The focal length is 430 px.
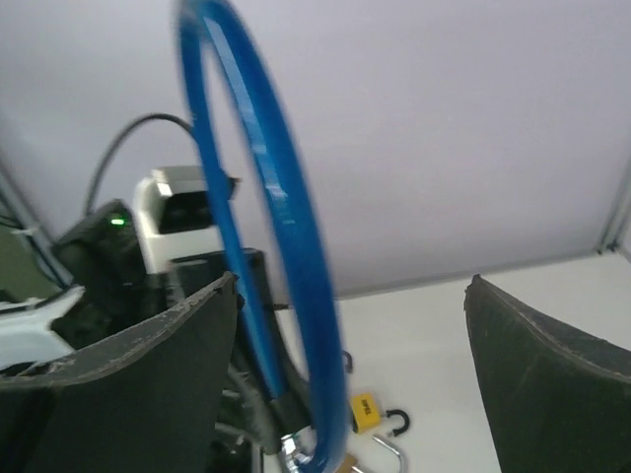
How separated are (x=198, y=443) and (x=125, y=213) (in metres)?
0.260

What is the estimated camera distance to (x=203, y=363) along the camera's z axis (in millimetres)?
110

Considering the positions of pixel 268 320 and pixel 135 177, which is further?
pixel 135 177

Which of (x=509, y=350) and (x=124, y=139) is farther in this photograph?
(x=124, y=139)

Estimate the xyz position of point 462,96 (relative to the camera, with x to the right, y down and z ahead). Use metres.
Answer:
(0.224, -0.213, 0.626)

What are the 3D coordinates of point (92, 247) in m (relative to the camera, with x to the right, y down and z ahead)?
(-0.158, 0.008, 0.317)

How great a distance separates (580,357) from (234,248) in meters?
0.216

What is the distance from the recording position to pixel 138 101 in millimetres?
587

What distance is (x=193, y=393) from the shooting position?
0.104 m

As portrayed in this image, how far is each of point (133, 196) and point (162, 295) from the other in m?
0.442

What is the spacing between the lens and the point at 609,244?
32.52 inches

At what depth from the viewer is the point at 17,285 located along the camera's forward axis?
734mm

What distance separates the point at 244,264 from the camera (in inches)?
10.58

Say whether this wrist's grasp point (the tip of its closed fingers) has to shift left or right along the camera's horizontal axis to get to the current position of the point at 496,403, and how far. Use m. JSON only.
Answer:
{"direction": "right", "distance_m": 0.034}

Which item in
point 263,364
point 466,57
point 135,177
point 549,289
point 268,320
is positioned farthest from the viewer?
point 549,289

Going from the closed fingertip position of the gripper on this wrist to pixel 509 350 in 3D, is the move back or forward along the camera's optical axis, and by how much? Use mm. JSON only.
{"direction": "back", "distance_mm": 51}

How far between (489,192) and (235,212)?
1.463ft

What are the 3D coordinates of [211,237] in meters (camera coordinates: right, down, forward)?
(-0.067, 0.001, 0.285)

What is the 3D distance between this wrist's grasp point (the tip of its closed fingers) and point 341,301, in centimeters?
63.3

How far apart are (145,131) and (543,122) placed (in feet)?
2.011

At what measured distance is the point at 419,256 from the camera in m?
0.819

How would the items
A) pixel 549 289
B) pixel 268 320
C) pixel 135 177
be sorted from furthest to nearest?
1. pixel 549 289
2. pixel 135 177
3. pixel 268 320

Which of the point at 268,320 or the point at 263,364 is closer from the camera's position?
the point at 263,364

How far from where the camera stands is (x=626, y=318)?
667 mm

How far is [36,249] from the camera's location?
0.688 meters

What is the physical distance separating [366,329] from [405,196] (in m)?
0.238

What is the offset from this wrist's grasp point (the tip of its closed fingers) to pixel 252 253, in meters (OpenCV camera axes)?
(-0.054, -0.006, 0.139)
